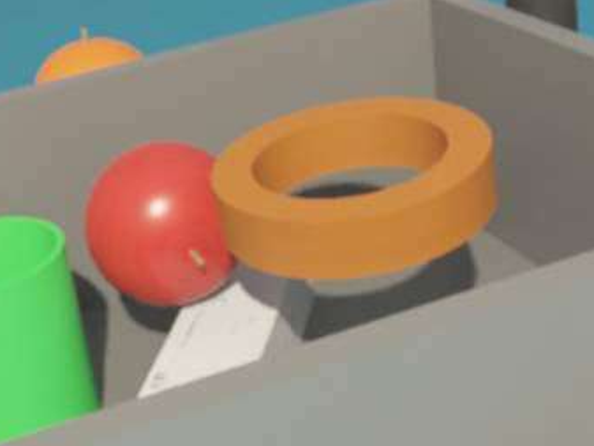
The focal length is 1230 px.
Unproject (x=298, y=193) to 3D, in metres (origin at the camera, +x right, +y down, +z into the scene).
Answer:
(0.001, -0.015, 0.635)

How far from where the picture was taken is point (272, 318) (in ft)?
1.672

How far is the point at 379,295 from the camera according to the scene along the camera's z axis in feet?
1.940

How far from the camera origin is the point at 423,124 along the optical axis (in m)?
0.492

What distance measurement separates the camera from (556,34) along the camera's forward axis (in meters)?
0.543

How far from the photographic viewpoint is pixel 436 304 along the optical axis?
0.344 meters

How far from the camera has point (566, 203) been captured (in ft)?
1.840

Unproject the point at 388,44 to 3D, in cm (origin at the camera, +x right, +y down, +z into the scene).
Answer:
(4.6, -9.0, 62.5)

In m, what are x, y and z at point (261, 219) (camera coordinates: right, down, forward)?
(-0.013, -0.001, 0.439)

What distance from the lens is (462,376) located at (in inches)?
13.41

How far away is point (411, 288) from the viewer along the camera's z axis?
0.594 metres

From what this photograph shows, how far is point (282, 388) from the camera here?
31.7 cm
